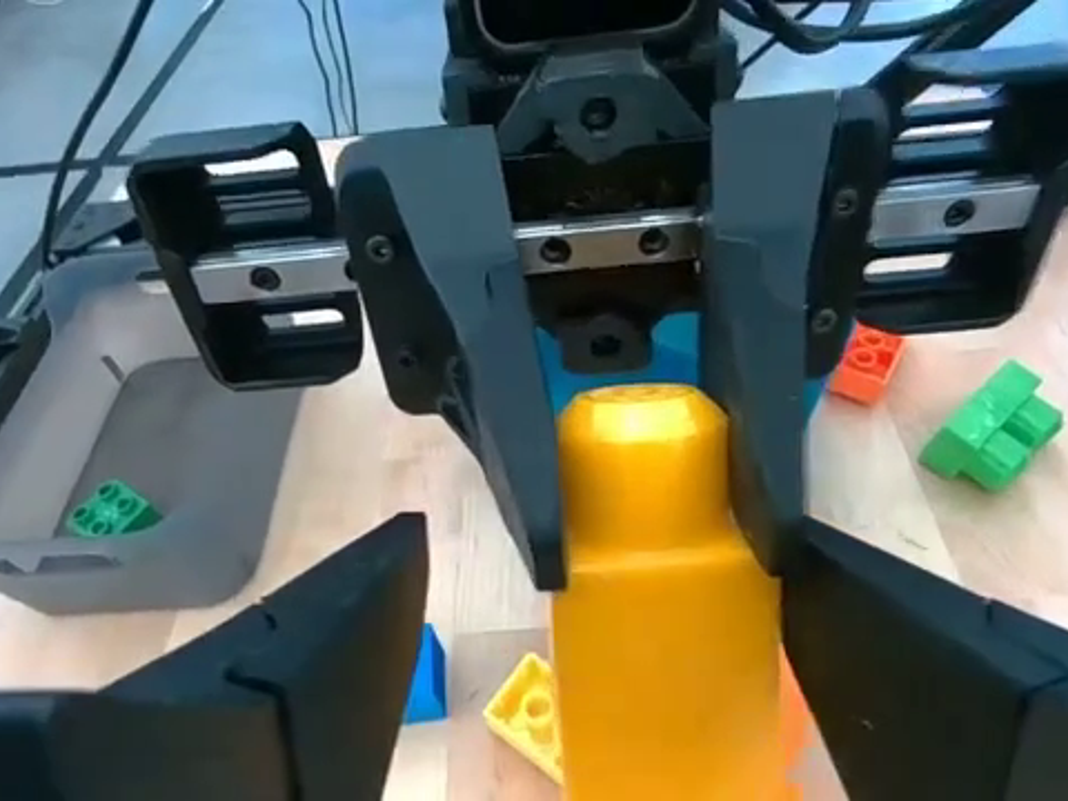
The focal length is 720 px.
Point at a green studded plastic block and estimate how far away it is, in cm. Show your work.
Location: (991, 437)
Edge pixels: (953, 477), (1035, 395)
Span in pixels = sqrt((1035 - 953)^2 + (477 - 395)^2) = 116 px
True span: about 5.8 cm
Distance = focal length * true span / span in pixels = 720 * 5.8 / 116 = 36.0 cm
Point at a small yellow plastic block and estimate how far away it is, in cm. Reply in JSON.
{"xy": [521, 710], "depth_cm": 28.7}
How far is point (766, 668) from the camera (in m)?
0.097
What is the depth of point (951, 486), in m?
0.361
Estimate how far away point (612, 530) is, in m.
0.097
